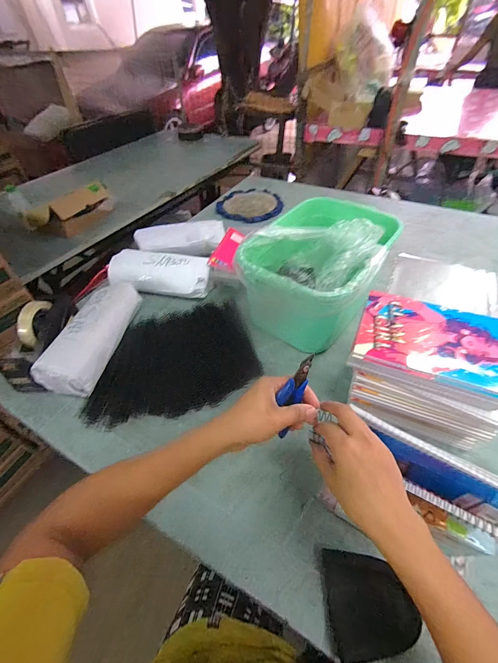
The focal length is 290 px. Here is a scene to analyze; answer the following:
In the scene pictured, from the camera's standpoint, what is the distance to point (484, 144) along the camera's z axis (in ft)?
5.10

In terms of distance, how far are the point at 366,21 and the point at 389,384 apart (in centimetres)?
267.7

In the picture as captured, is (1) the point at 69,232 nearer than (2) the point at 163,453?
No

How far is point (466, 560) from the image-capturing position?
0.39 meters

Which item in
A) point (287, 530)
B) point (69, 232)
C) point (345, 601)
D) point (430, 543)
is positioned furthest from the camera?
point (69, 232)

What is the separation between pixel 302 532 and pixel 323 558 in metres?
0.04

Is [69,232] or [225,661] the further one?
[69,232]

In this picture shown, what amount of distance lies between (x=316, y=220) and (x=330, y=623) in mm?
716

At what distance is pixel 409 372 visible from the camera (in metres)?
0.40

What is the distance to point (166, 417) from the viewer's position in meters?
0.55

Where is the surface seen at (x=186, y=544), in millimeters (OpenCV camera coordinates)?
(-92, 314, 420)

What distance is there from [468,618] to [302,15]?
8.714 ft

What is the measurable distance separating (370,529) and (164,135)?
9.022 ft

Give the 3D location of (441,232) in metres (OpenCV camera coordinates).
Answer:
(0.621, -0.319, 0.924)

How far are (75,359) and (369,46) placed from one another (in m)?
2.73

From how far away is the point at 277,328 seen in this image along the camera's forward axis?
2.094ft

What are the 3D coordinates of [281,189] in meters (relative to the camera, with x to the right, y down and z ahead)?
(0.135, -0.589, 1.190)

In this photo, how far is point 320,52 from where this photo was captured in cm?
200.7

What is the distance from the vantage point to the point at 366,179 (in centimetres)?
213.1

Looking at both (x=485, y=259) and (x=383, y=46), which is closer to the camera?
(x=485, y=259)

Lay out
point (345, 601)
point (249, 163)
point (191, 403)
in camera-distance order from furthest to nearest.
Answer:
1. point (249, 163)
2. point (191, 403)
3. point (345, 601)

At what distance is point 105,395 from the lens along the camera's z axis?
576 mm

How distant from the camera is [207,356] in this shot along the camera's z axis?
604 mm
